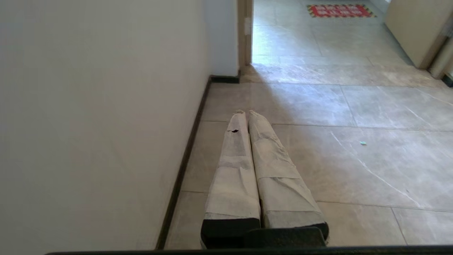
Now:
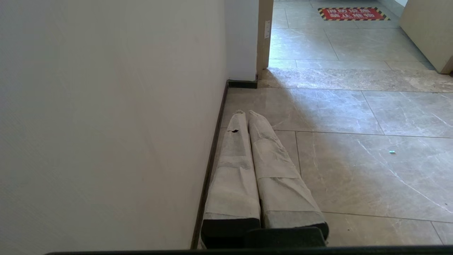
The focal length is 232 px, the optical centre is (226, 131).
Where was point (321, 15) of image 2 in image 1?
[309, 12]
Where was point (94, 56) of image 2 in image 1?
[28, 43]
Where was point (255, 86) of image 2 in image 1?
[237, 81]
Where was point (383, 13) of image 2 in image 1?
[370, 10]
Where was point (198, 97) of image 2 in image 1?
[168, 89]
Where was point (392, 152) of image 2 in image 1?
[363, 143]
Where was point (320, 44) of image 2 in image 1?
[305, 41]
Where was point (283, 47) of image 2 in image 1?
[269, 43]
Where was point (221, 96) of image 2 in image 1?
[201, 91]
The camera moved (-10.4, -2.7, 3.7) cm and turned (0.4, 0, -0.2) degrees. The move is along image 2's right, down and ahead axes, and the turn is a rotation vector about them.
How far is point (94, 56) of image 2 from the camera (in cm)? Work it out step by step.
In image 1: (28, 43)
Lens distortion: small
Without the rotation = (28, 43) rotated by (-0.4, 0, 0.2) degrees = (29, 44)
Disparity in x = 29 - 94 = -65 px
Pixels from centre = 29 - 226 = -197 px
Depth = (focal length * move right - pixels from centre * move ahead) / disparity = (232 * (-10.4) - (-197) * 3.7) / (-65) = (-2412.8 - (-728.9)) / (-65) = -1683.9 / (-65) = 25.9 cm
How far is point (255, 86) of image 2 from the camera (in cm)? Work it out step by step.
In image 1: (237, 81)
Lens distortion: small
Without the rotation = (237, 81) rotated by (-0.4, 0, 0.2) degrees = (237, 83)
Disparity in x = 237 - 255 = -18 px
Pixels from centre = 237 - 226 = 11 px
Depth = (focal length * move right - pixels from centre * move ahead) / disparity = (232 * (-10.4) - 11 * 3.7) / (-18) = (-2412.8 - 40.7) / (-18) = -2453.5 / (-18) = 136.3 cm
